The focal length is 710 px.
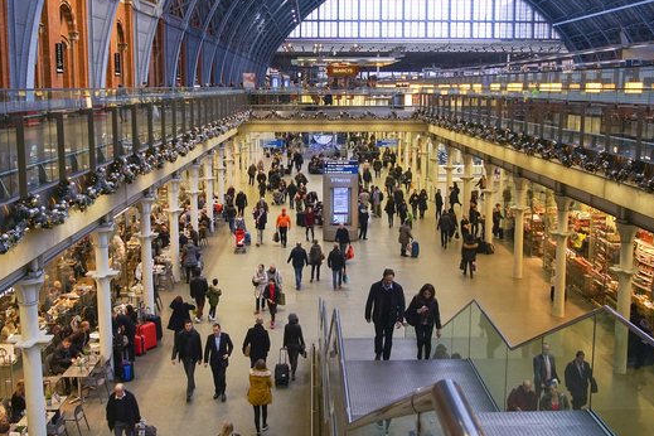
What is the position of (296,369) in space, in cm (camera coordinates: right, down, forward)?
(-54, 272, 1303)

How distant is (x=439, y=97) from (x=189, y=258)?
52.1 feet

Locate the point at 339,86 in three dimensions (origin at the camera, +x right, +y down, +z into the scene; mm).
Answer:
(959, -9911, 53105)

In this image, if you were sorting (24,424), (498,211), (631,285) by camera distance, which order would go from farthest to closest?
(498,211), (631,285), (24,424)

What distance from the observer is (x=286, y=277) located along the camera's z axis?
19407mm

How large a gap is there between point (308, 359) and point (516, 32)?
69279 millimetres

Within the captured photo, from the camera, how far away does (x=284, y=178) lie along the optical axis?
131 ft

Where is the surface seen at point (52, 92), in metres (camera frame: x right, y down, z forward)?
(-3.48, -1.60, 9.02)

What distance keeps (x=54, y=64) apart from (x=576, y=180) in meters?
15.5

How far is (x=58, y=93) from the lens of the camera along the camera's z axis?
9.30 m

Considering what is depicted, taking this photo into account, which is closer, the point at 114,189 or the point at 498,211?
the point at 114,189

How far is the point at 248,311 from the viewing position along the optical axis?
52.8 ft

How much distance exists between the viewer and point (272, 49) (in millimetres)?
77085

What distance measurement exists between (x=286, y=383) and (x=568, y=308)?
7639 millimetres

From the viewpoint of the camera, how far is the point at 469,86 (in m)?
25.6

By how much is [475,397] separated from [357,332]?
6.38 m

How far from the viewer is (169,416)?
11.0 m

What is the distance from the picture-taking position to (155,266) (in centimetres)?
1784

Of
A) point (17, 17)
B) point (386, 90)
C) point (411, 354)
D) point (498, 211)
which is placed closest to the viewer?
point (411, 354)

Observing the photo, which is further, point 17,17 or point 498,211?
point 498,211

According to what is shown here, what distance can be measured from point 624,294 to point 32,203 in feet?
32.1

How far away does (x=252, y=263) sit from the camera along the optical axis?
20.8 m

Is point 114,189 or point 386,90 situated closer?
point 114,189
